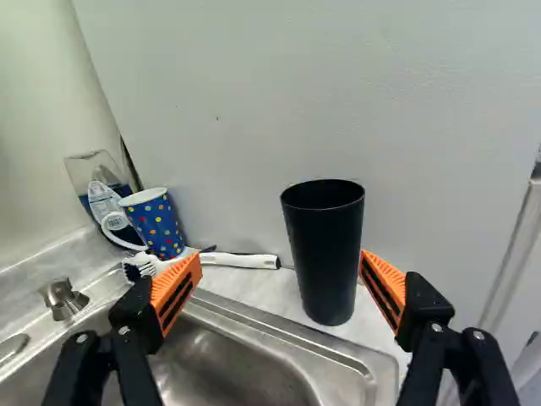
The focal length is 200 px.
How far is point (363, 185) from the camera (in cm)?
24.6
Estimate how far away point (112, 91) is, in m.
0.382
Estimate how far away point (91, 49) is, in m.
0.363
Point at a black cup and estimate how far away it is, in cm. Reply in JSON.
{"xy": [336, 223], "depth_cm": 18.4}
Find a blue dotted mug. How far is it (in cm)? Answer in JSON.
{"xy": [149, 211], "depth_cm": 37.8}
